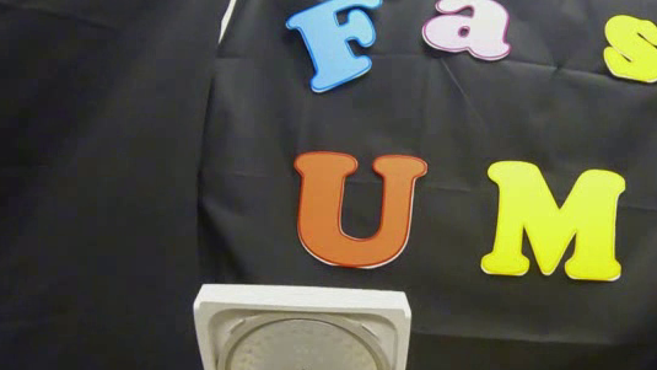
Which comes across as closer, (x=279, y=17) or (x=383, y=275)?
(x=383, y=275)

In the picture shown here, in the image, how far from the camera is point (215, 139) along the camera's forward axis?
1.00 metres

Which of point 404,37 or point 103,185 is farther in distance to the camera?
point 404,37

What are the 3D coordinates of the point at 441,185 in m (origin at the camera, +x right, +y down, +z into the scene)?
(0.246, -0.003, 0.837)

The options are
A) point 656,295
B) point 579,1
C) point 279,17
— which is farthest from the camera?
point 279,17

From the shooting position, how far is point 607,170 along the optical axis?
0.71 meters

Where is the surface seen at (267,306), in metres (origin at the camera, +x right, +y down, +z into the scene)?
(-0.062, 0.125, 0.349)

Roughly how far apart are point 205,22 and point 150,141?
399mm

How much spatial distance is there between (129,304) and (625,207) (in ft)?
3.67

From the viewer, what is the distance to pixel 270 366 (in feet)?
1.23

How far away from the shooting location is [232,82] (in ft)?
3.33

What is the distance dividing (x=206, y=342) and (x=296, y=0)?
1.04 m

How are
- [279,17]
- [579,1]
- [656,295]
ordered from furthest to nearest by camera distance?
[279,17]
[579,1]
[656,295]

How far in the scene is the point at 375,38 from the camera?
3.106 ft

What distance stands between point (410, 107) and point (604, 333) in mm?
748

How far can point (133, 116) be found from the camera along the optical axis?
786mm

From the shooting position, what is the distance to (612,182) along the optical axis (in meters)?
0.71

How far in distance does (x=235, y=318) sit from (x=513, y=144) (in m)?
0.72

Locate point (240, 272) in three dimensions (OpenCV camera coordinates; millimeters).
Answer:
(-224, 232, 930)

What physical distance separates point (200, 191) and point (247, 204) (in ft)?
0.46

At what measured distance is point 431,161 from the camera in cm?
85.2

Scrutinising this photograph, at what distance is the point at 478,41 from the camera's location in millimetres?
856
